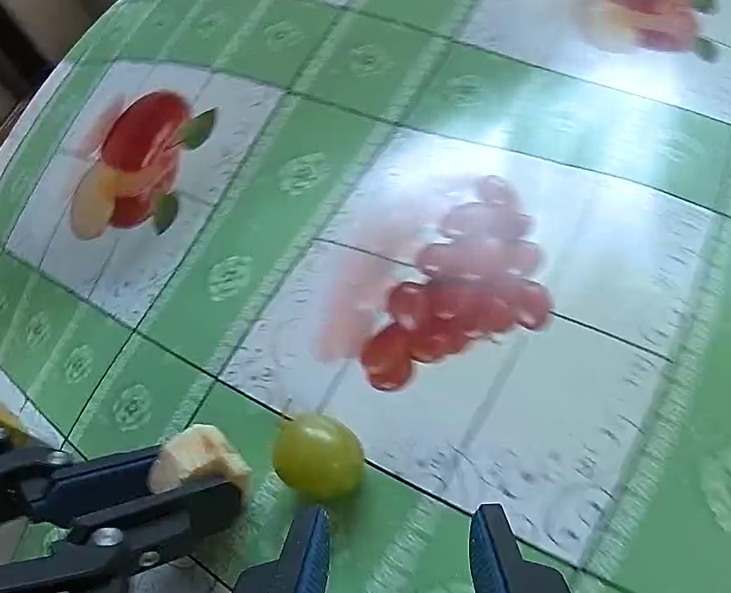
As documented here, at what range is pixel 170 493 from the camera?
13.7 cm

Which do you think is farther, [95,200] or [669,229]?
[95,200]

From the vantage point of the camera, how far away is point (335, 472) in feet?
0.480

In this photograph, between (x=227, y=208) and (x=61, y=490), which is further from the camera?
(x=227, y=208)

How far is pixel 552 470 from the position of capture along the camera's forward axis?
0.464 feet

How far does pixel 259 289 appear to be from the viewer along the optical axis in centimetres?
21.6

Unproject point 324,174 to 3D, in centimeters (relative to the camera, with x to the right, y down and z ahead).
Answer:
(-1.8, -5.5, 23.8)

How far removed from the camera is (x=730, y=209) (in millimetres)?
169

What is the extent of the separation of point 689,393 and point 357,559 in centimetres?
11.1

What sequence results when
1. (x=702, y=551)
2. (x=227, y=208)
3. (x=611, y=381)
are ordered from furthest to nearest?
(x=227, y=208) > (x=611, y=381) > (x=702, y=551)

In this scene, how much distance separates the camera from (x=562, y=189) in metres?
0.196

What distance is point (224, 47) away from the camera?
0.273m

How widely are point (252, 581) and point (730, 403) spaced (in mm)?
140

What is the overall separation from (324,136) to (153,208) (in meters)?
0.091

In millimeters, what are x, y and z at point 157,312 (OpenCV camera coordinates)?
(-93, 5, 232)

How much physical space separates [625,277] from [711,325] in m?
0.033

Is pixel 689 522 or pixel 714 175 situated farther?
pixel 714 175

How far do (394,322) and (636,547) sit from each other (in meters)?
0.106

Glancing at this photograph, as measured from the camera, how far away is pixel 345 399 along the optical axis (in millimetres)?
176

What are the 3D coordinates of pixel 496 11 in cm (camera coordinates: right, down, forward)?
(6.5, -15.1, 25.1)

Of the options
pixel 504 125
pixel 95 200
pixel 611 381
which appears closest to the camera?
pixel 611 381

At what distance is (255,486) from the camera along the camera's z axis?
0.169 metres

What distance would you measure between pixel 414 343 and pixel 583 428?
0.062 meters
